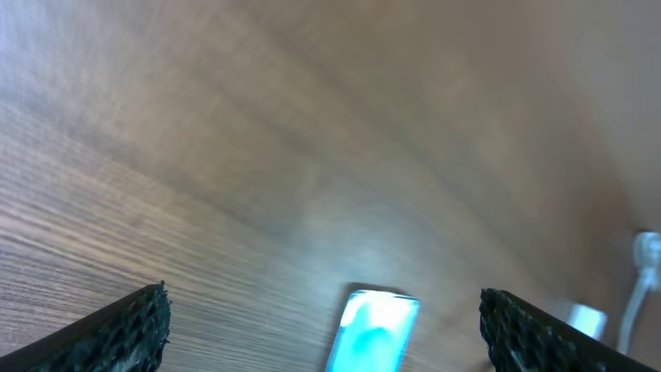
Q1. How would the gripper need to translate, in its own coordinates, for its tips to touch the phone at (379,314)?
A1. right by 3.6 cm, down by 12.1 cm and forward by 11.0 cm

